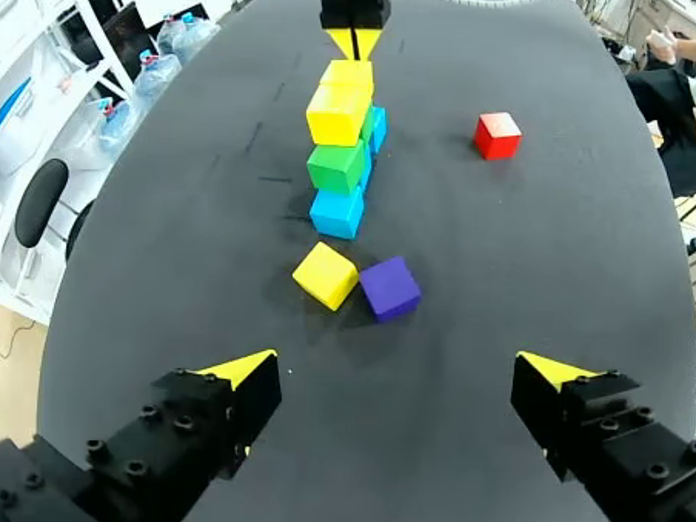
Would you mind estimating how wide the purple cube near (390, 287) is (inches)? 1.2
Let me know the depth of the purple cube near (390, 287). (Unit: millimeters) 200
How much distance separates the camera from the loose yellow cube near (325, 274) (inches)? 8.0
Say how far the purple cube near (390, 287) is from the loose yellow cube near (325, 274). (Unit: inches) 1.7
